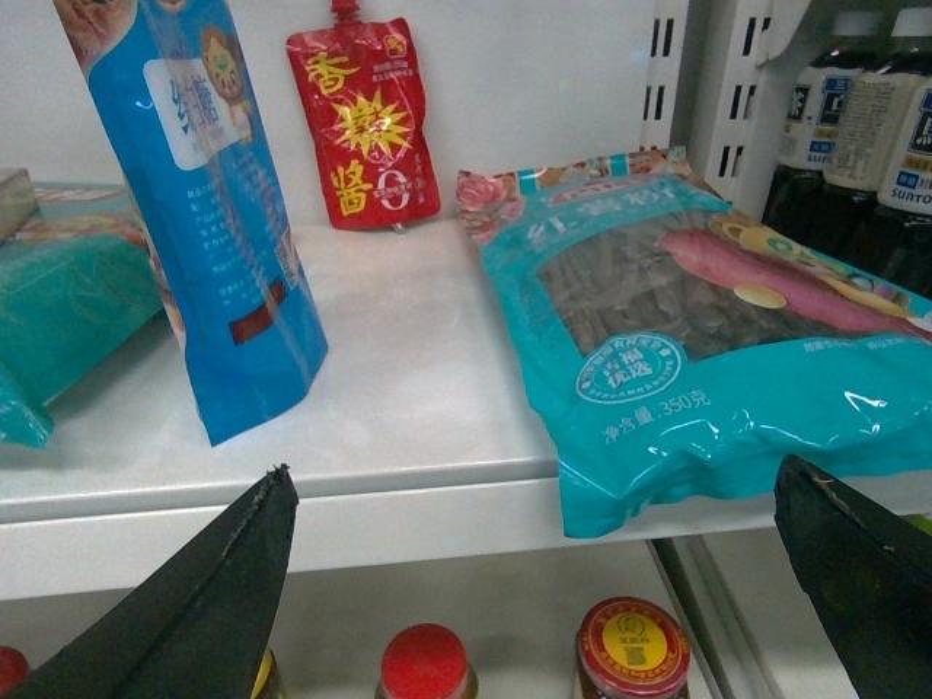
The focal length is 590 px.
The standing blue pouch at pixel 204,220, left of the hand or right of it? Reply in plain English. To bring the tool in line with the standing blue pouch at pixel 204,220, nudge it left.
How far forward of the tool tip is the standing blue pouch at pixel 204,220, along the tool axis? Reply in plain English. Ignoring sideways offset, the standing blue pouch at pixel 204,220 is ahead of the fingertips along the gripper's axis by 13.0 centimeters.
